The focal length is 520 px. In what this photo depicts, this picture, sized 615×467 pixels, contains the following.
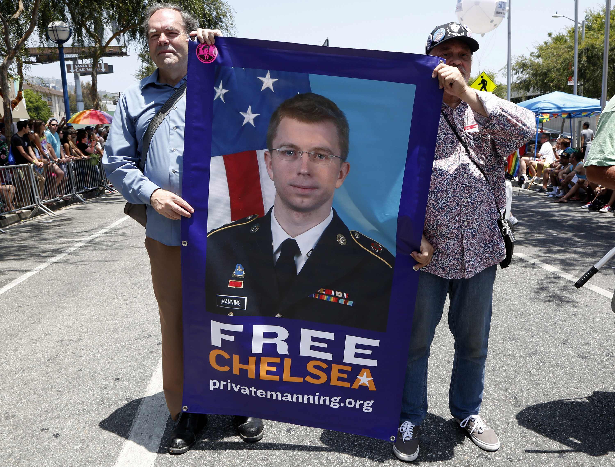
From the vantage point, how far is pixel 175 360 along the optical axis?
9.30 feet

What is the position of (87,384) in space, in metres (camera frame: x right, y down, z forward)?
(-1.51, 1.03, 3.58)

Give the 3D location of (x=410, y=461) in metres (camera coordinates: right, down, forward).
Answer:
(0.52, 1.16, 2.66)

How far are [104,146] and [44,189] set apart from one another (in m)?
10.8

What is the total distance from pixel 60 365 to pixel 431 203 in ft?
10.0

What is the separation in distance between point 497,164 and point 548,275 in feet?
14.1

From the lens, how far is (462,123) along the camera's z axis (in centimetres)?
247

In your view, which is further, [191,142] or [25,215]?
[25,215]

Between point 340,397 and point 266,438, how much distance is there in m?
0.59

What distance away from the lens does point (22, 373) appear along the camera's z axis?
382 centimetres

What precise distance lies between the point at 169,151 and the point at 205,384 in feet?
3.94

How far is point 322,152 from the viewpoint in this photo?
93.6 inches

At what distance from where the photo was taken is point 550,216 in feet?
36.3

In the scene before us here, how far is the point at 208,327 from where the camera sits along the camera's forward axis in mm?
2621

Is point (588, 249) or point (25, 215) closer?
point (588, 249)

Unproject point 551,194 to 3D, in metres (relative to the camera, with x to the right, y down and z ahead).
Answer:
(7.02, -1.11, 15.02)

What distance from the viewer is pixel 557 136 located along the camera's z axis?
3469cm

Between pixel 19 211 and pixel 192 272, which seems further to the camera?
pixel 19 211

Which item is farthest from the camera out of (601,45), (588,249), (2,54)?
(601,45)

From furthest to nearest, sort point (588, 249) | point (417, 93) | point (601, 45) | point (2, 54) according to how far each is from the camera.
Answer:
point (601, 45) → point (2, 54) → point (588, 249) → point (417, 93)

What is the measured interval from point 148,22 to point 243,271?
140 centimetres

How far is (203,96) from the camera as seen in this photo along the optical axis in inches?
96.4

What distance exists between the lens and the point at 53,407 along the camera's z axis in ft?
10.7
